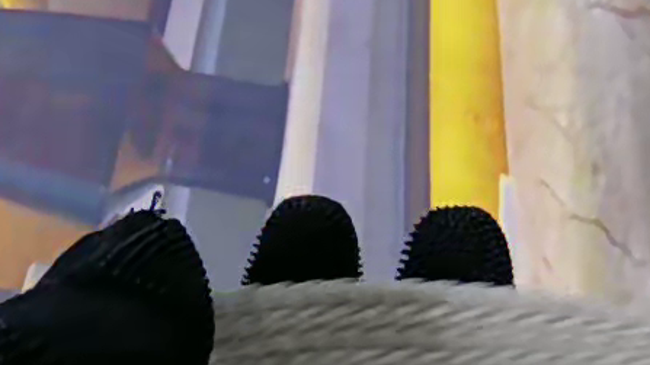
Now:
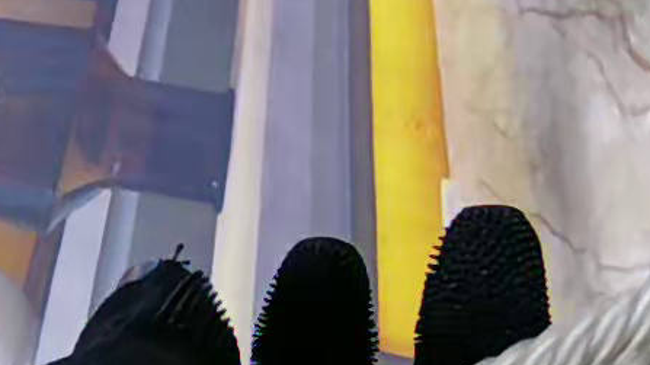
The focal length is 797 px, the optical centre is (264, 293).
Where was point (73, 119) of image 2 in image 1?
[127, 114]
